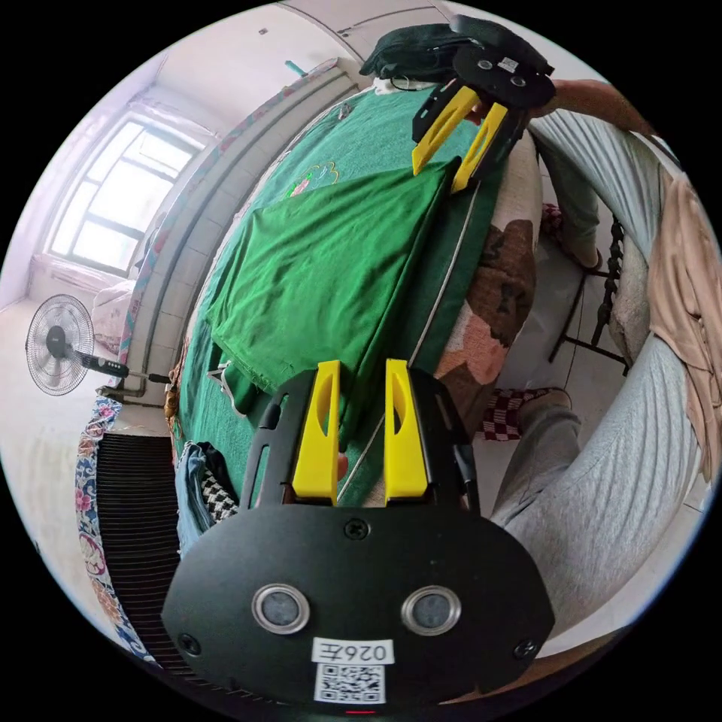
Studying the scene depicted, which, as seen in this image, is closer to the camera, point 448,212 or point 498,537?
point 498,537

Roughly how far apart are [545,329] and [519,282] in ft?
1.433

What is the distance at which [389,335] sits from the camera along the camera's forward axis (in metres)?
0.197

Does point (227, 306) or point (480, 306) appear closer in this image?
point (480, 306)

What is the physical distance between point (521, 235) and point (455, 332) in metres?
0.154

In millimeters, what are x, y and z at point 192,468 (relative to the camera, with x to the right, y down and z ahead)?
(-325, 192, 297)

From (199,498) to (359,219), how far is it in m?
0.519

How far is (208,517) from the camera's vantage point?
0.245 meters

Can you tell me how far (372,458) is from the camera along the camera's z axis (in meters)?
0.194

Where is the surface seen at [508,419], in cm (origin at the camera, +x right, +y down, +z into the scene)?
(30.4, 10.8, 37.5)

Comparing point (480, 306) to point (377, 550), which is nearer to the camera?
point (377, 550)

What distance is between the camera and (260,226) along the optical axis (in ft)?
1.418

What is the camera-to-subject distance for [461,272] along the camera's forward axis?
0.179 m

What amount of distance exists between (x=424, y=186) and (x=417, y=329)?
187 millimetres

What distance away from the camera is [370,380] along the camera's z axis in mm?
195

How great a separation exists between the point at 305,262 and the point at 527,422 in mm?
477

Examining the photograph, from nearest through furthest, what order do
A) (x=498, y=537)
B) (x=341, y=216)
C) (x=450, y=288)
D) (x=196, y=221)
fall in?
(x=498, y=537), (x=450, y=288), (x=341, y=216), (x=196, y=221)

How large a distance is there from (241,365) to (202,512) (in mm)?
272

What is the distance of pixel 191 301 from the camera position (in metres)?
1.150

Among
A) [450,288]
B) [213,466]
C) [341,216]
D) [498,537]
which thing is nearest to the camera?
[498,537]

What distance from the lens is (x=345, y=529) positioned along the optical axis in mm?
47

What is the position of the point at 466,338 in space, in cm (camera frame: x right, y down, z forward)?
(9.8, -2.8, 18.7)

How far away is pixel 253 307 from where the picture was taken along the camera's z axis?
0.335 m
